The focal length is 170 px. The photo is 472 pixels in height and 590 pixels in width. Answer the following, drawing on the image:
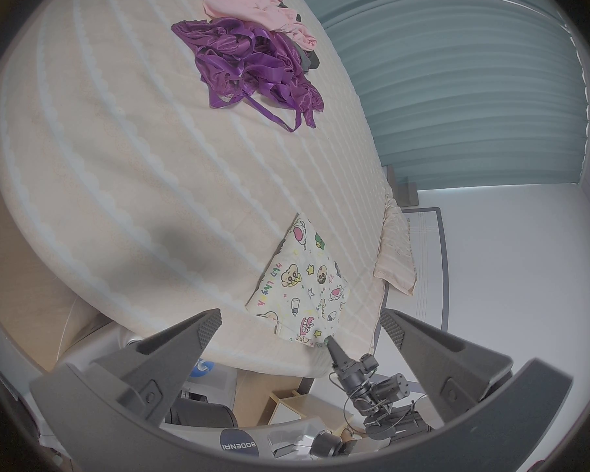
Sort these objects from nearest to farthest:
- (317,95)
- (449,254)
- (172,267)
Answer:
(172,267)
(317,95)
(449,254)

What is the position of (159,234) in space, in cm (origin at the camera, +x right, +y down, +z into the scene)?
(-16.3, -0.1, 17.1)

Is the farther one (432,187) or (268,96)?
(432,187)

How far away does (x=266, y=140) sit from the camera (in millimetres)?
303

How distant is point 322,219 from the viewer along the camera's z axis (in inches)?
17.90

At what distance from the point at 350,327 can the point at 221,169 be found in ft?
2.297

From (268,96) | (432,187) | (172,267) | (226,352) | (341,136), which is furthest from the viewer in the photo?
(432,187)

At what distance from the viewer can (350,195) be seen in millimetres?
617

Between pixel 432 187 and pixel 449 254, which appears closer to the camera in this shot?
pixel 449 254

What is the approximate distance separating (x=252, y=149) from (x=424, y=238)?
1450 mm

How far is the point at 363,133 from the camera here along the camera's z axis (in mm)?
885

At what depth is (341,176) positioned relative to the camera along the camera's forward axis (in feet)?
1.845

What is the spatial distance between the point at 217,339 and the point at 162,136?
0.972 feet

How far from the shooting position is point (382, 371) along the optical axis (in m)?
0.778

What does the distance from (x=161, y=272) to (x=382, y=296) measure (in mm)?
1238

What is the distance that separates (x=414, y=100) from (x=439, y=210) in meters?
0.974

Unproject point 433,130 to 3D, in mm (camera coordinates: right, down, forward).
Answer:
(1161, -881, 1001)

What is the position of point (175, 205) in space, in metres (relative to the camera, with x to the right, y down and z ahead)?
(-0.152, -0.037, 0.186)

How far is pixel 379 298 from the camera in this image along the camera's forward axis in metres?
1.004

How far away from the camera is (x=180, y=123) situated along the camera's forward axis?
0.589 feet

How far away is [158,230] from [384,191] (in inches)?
52.35

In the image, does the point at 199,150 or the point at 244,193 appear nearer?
the point at 199,150

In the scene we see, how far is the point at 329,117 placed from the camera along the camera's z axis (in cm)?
52.2
